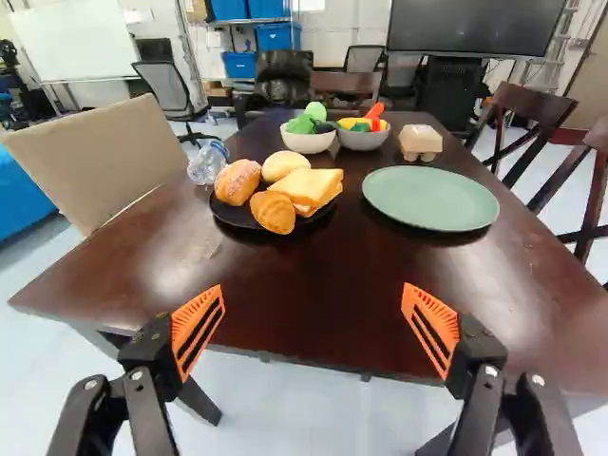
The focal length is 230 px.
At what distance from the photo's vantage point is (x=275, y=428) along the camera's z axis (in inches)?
27.79

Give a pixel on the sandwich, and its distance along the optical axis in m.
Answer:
[309, 188], 0.408 m

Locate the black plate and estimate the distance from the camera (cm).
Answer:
(234,216), 40.9 cm

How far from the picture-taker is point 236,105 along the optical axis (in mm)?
2376

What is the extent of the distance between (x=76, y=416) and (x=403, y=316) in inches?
10.46

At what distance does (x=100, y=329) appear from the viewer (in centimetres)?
26.0

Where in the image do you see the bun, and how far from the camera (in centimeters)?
[283,164], 49.1 centimeters

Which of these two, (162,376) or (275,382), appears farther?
(275,382)

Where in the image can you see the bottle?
[208, 162]

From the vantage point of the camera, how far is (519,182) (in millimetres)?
1974

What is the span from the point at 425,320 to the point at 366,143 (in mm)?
601

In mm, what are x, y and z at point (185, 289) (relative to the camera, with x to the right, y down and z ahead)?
(-164, 67, 292)

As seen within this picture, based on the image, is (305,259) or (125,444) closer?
(305,259)

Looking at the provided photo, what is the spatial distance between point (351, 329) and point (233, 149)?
2.091ft

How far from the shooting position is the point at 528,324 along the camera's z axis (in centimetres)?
25.0

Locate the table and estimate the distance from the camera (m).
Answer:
[322,314], 0.263 m

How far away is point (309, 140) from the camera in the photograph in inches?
24.16

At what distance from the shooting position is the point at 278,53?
2512 millimetres

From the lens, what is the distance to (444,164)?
0.598 metres

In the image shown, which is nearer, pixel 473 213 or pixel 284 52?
pixel 473 213

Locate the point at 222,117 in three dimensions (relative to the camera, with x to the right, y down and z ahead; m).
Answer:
(-1.498, -2.009, 3.774)

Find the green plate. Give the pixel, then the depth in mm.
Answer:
[431,198], 450 mm

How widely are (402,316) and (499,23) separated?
3.386m
